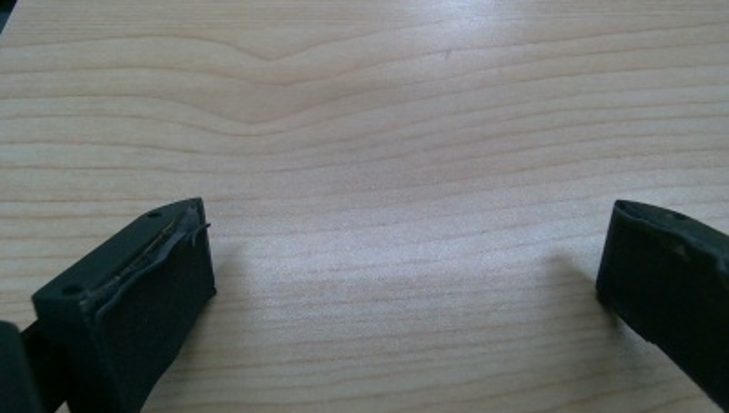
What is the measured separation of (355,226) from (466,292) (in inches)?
1.33

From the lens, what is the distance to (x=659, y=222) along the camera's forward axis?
71 mm

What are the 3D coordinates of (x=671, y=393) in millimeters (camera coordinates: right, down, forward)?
(70, 43, 90)

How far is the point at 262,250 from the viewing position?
10.6 cm

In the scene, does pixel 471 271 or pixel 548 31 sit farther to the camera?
pixel 548 31

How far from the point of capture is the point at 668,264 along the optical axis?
0.07 meters

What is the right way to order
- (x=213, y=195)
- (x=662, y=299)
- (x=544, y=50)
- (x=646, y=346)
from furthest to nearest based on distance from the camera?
1. (x=544, y=50)
2. (x=213, y=195)
3. (x=646, y=346)
4. (x=662, y=299)

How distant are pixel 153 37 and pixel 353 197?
3.74 inches

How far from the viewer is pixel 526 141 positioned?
11.9 centimetres

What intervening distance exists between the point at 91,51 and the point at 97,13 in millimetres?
19

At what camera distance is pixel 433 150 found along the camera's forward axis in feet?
0.39

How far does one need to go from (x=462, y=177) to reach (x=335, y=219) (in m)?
0.04

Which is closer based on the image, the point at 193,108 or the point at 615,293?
the point at 615,293

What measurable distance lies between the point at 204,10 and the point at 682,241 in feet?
0.51

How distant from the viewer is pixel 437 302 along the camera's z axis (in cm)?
10.0

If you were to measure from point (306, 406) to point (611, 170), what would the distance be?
105mm

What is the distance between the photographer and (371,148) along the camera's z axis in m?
0.12

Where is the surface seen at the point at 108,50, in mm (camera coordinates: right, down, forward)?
(-89, -54, 136)

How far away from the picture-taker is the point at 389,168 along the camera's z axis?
0.379ft

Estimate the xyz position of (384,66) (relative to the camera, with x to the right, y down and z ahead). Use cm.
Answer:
(0.7, -4.7, 13.2)

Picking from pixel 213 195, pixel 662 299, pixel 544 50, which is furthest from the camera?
pixel 544 50

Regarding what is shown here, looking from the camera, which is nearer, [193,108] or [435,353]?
[435,353]

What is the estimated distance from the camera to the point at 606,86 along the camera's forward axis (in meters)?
0.13
